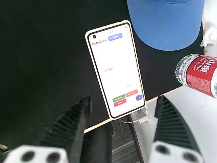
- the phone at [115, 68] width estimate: 8 cm
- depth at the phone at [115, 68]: 26 cm
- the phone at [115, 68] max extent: 16 cm
